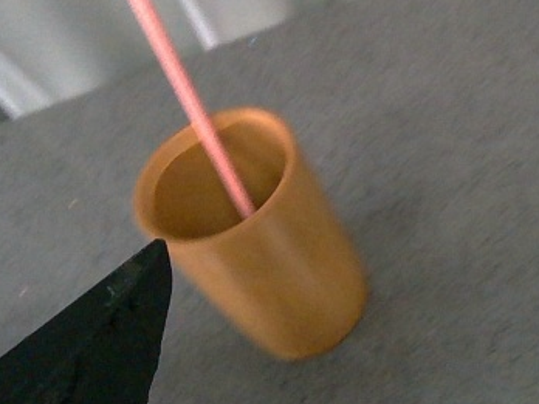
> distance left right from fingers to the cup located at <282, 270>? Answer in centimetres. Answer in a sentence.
The left/right gap between the gripper fingers and the cup located at <282, 270> measures 4.5 centimetres left.
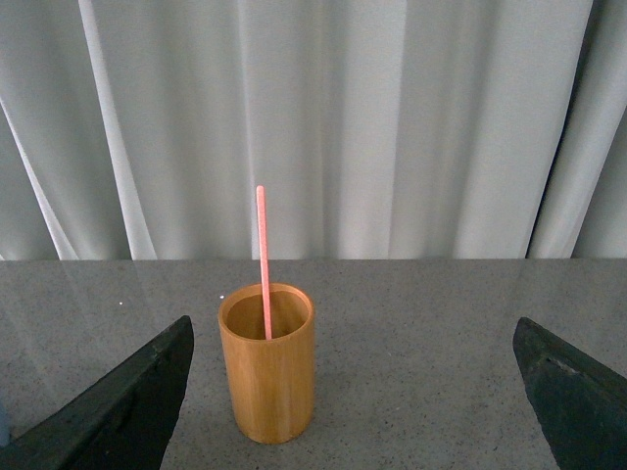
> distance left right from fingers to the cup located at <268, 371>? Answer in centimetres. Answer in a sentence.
The left/right gap between the gripper fingers and the cup located at <268, 371> measures 4.6 centimetres left.
